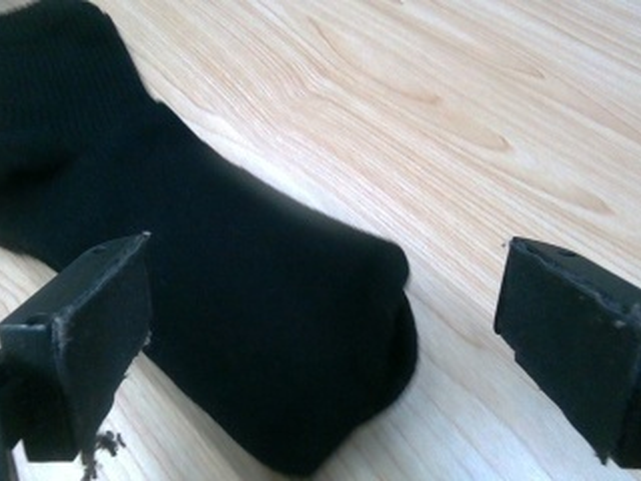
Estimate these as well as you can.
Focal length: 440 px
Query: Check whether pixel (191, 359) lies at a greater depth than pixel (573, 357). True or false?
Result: True
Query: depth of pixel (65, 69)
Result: Roughly 8.1 inches
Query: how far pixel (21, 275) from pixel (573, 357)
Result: Roughly 6.9 inches
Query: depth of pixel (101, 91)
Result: Roughly 7.9 inches
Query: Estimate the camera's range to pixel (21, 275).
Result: Roughly 6.1 inches
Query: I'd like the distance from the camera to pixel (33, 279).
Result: Roughly 6.1 inches
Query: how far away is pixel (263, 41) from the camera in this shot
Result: Roughly 9.8 inches
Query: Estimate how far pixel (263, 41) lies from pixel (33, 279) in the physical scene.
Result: Roughly 7.0 inches
